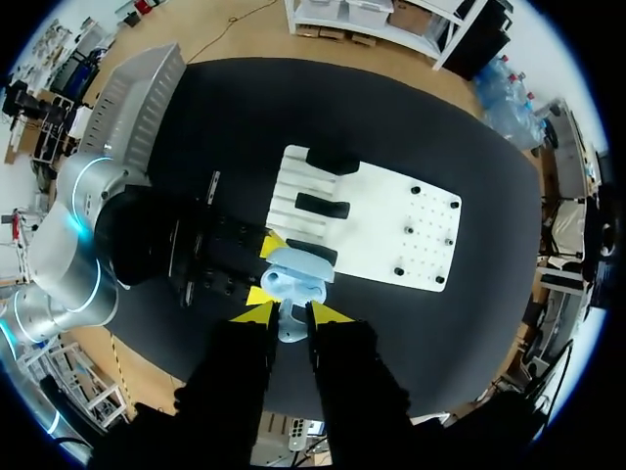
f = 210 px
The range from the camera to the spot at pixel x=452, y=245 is 26.6 cm.
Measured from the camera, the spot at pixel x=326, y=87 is 28.2 cm away.
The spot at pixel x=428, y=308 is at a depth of 27.3 cm.
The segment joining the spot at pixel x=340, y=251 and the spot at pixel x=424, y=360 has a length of 27.6 cm.
